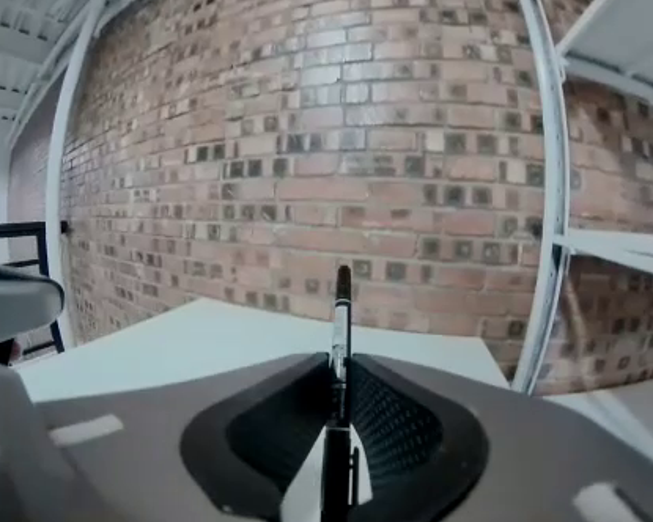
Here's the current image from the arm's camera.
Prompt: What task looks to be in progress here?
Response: The gripper seems to be holding or handling a marker.

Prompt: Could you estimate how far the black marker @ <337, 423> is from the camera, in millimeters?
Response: 105 millimetres

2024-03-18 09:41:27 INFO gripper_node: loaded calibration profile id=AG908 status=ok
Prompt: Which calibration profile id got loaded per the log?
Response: AG908

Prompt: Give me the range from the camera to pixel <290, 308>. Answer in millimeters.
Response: 654 millimetres

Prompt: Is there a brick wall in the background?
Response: Yes, a brick wall fills much of the background.

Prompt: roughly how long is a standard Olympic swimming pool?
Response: 50 metres

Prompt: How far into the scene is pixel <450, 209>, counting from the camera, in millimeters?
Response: 490 millimetres

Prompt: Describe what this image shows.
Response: A wrist or hand-held gripper camera view of a black and white marker upright between dark gripper fingers, with a white surface and a brick wall with white metal posts behind.

